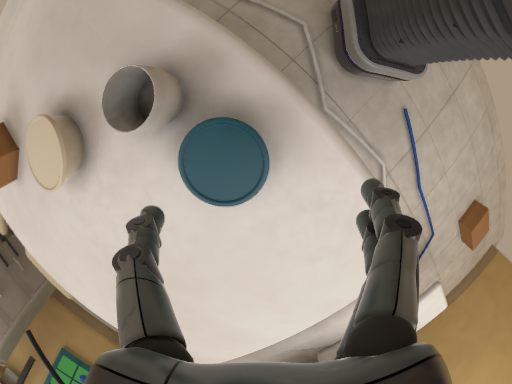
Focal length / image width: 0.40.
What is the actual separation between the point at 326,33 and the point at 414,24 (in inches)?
22.86

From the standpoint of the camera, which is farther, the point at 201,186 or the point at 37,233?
the point at 37,233

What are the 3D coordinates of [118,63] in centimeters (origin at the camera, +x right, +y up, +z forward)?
(-19.0, 17.7, 19.6)

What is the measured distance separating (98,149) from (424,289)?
9.756ft

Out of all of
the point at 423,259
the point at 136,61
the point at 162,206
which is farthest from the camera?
the point at 423,259

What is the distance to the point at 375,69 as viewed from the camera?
67.9 centimetres

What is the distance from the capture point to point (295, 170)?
0.259 m

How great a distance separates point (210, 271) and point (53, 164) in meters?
0.313

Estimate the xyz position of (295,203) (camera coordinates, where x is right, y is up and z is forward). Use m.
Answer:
(0.055, -0.016, 0.277)

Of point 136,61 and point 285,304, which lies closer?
point 136,61

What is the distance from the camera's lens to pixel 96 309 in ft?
1.401

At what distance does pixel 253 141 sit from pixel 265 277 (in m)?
0.244

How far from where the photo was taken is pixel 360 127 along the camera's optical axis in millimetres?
1012

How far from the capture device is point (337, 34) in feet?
2.417

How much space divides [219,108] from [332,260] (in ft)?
0.969

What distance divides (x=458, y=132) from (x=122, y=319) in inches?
76.16

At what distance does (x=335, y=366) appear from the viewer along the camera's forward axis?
26 mm

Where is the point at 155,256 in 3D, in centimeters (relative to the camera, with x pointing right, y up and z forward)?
(-4.9, -3.1, 8.8)

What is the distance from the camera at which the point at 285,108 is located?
0.750ft

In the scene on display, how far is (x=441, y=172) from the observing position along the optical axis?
1.105 meters

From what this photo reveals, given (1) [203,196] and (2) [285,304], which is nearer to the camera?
(1) [203,196]

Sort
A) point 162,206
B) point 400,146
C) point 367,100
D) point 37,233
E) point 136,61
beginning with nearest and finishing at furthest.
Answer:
point 136,61, point 162,206, point 37,233, point 367,100, point 400,146

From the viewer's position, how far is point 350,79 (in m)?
0.909
